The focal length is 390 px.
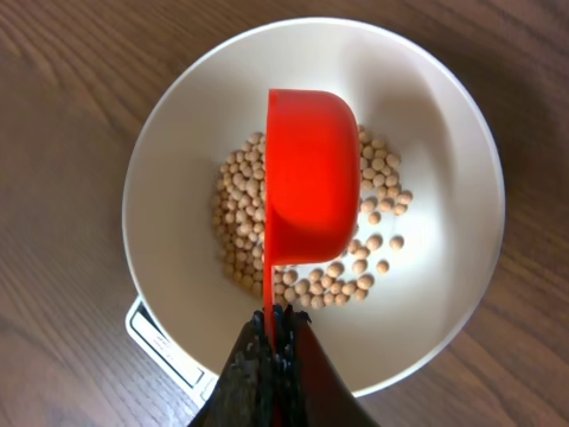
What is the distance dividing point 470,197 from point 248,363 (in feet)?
0.417

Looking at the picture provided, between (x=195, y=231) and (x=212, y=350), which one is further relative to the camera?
(x=195, y=231)

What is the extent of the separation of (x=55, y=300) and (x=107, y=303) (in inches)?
2.07

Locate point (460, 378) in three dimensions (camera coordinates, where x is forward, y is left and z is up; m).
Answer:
(0.235, -0.105, -0.099)

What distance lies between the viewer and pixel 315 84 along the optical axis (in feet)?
0.662

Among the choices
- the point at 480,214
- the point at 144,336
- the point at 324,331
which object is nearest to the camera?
the point at 480,214

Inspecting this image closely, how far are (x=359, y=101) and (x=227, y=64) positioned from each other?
0.232 feet

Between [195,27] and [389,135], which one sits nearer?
[389,135]

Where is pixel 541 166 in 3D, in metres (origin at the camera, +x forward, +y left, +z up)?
(0.238, -0.154, 0.028)

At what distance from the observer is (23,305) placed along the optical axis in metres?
0.320

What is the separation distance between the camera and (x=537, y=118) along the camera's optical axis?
0.241m

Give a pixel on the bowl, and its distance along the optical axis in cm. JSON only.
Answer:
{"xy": [447, 248], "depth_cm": 18.3}

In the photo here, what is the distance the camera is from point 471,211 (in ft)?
0.540

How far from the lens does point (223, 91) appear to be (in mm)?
201

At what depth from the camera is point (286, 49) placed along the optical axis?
0.184 metres

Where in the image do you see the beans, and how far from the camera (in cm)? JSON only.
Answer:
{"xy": [240, 203], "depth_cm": 23.0}

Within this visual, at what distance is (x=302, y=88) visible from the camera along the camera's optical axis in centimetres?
20.5

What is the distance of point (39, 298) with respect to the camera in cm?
31.7

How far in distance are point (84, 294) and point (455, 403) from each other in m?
0.279
